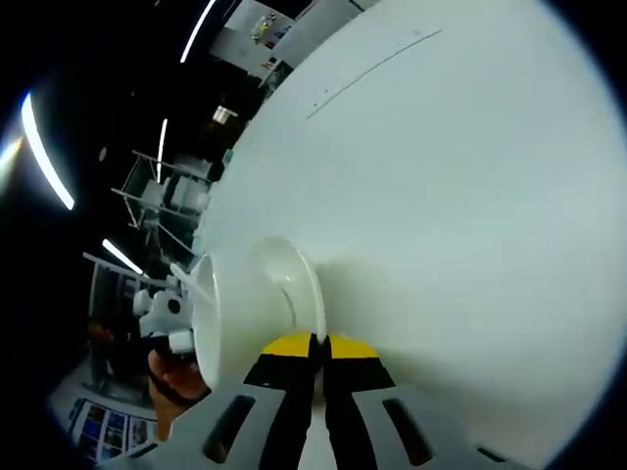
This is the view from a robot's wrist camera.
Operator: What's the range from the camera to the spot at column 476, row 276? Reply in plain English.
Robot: About 90 mm.
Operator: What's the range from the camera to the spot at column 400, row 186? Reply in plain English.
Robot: About 151 mm.
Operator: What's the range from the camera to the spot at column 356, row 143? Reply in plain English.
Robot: About 209 mm.
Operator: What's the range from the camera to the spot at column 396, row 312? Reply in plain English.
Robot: About 124 mm.
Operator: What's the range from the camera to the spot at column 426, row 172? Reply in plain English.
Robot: About 134 mm.
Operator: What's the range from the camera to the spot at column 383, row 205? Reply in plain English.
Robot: About 159 mm.
